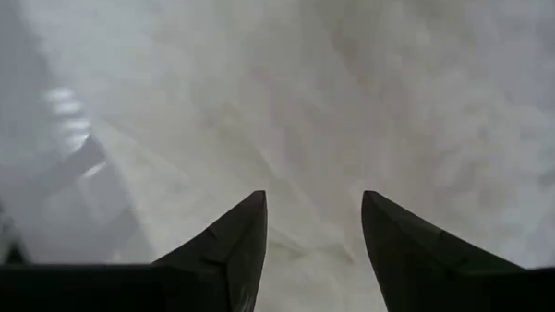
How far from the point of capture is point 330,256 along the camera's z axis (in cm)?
20.9

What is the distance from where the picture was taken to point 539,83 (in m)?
0.128

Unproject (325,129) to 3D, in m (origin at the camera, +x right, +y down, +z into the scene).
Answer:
(0.027, -0.014, 0.165)

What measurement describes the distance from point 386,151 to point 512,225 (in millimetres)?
84

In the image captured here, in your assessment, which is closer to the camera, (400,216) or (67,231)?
(400,216)

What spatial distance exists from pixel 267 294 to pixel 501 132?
0.654 ft

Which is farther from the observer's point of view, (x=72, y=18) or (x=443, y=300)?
(x=72, y=18)

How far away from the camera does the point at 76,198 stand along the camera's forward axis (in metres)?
0.254

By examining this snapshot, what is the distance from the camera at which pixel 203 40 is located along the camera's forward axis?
16.1cm

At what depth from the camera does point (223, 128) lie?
183mm

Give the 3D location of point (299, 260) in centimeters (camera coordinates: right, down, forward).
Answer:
(1.6, 7.6, 21.8)

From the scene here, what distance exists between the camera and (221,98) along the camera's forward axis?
0.174 meters

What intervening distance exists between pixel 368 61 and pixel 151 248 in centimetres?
22.9

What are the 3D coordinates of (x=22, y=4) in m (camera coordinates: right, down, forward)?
(-0.152, -0.091, 0.181)

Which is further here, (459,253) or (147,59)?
(147,59)

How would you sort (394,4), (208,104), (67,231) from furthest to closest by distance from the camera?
(67,231)
(208,104)
(394,4)

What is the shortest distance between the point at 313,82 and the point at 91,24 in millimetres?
134

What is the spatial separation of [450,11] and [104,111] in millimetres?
207

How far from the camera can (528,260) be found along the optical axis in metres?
0.170

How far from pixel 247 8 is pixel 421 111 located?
0.100m

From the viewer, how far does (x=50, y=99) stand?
0.210 meters

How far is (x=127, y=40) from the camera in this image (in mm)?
173

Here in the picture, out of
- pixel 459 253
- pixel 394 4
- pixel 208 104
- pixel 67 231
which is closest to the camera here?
pixel 459 253
